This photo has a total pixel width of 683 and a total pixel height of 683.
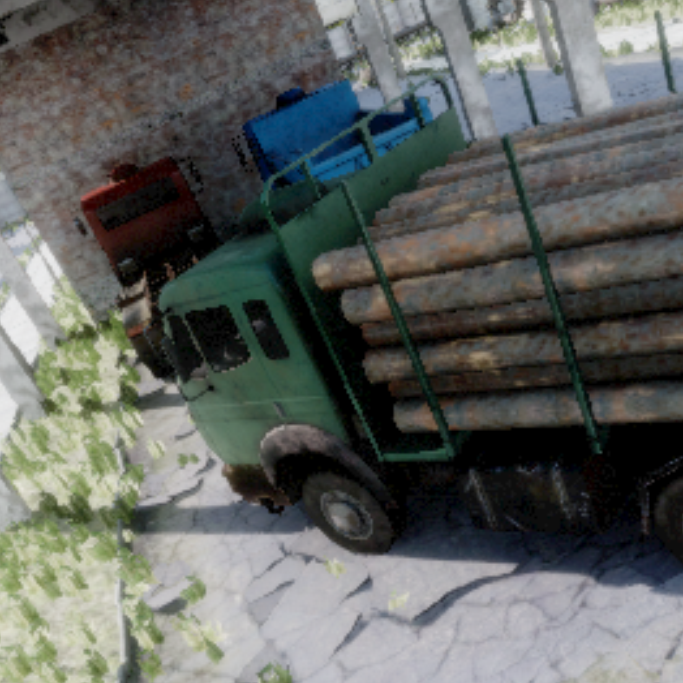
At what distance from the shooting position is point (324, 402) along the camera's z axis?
342 inches

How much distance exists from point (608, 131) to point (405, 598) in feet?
16.0

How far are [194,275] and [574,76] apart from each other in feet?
32.1

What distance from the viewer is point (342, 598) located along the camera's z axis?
9129 millimetres

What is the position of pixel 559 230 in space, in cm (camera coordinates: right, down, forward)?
(156, -73, 609)

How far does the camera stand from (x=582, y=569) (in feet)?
26.0

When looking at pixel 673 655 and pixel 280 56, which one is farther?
pixel 280 56

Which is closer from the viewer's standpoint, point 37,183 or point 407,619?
point 407,619

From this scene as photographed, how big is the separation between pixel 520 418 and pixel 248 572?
16.4 ft

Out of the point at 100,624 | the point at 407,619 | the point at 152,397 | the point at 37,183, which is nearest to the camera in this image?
the point at 407,619

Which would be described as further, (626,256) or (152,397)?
(152,397)

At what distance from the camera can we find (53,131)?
27230 millimetres

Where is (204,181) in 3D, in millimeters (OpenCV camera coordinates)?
(-4158, -4666, 28440)

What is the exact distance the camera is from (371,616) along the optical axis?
866 centimetres

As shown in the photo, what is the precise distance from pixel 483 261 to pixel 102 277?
23.4 metres

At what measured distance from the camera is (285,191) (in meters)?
9.40

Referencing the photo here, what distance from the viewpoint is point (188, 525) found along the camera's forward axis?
12.5 meters

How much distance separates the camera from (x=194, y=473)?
14148mm

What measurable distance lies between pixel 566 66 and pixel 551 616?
37.5 ft

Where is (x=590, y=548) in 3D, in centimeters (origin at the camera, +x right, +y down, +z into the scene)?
(258, 215, 818)

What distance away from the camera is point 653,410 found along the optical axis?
633 centimetres

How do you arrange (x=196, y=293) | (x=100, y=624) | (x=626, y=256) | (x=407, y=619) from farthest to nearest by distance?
1. (x=100, y=624)
2. (x=196, y=293)
3. (x=407, y=619)
4. (x=626, y=256)

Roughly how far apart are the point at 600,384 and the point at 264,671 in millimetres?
4248
